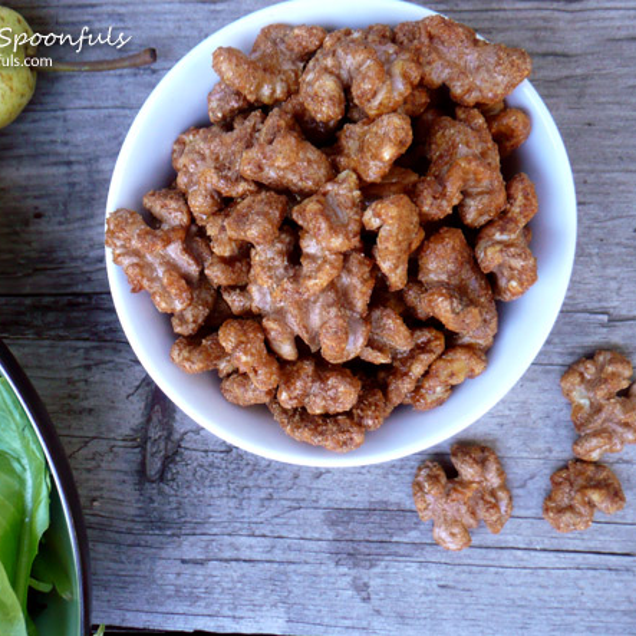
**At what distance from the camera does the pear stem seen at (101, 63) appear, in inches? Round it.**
Somewhere near 13 in.

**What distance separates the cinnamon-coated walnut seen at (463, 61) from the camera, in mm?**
Looks like 270 mm.

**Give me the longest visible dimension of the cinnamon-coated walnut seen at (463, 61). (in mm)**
Looks like 32 mm.

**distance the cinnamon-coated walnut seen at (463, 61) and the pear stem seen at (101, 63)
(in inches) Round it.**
That's roughly 4 in.

